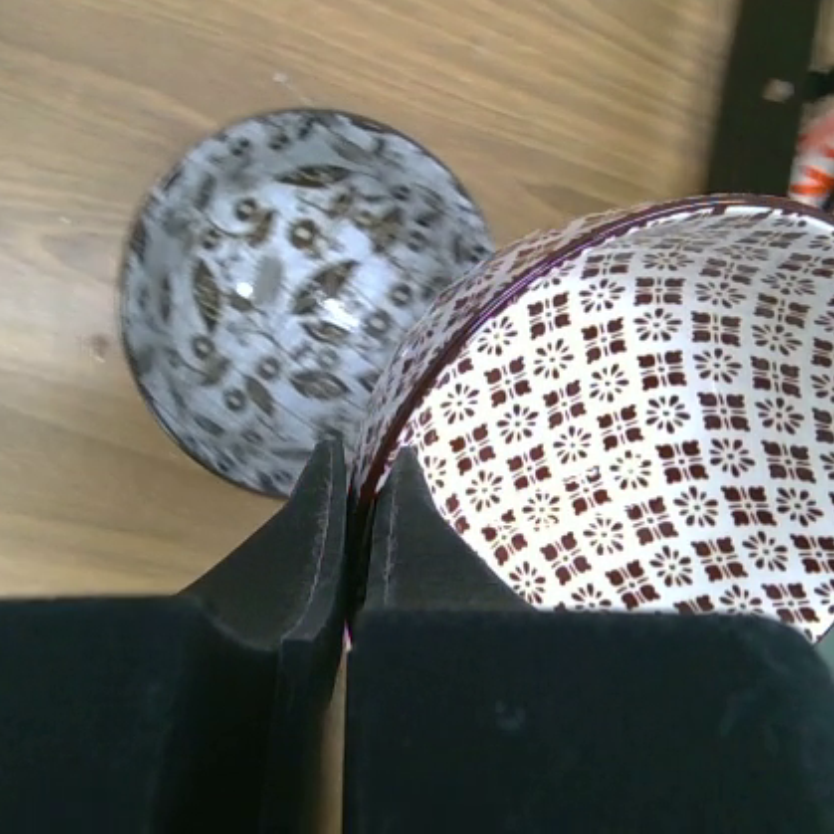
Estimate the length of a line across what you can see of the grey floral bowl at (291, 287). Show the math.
True size ≈ 11.1 cm
Edge pixels: (163, 425), (392, 129)
Size in pixels = √((392 − 163)² + (425 − 129)²) = 374 px
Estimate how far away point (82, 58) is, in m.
0.261
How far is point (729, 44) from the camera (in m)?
0.318
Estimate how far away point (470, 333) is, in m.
0.111
